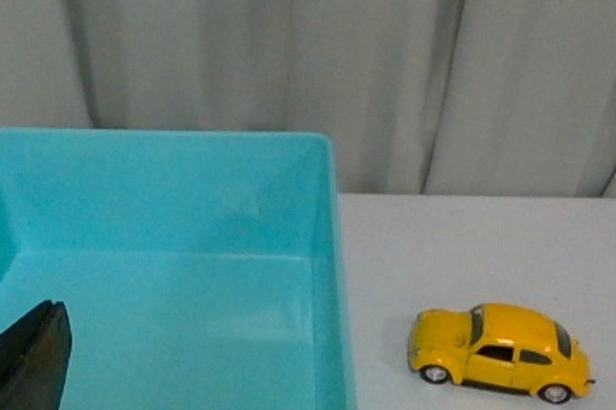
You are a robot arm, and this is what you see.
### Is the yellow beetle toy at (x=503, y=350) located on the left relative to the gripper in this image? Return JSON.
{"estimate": false}

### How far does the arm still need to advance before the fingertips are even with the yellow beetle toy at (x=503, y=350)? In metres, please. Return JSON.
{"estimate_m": 0.210}

